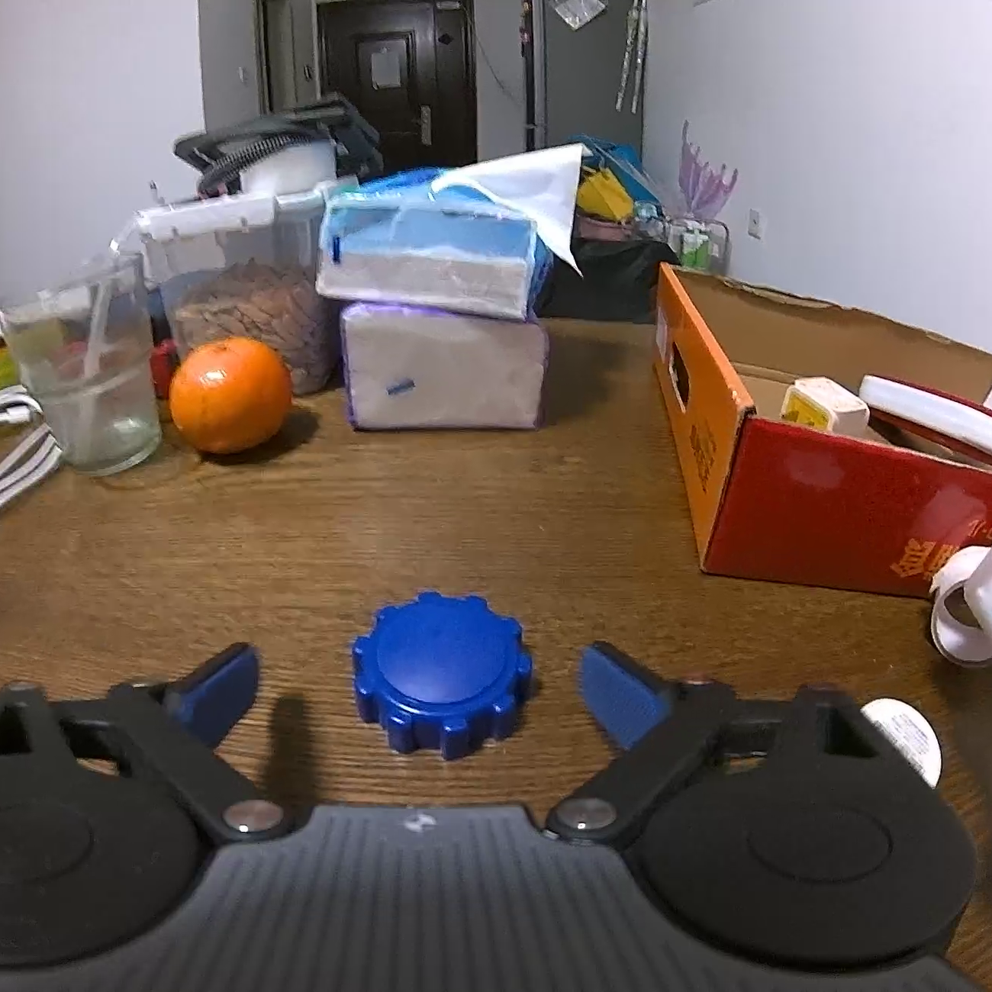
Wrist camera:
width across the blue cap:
51 mm
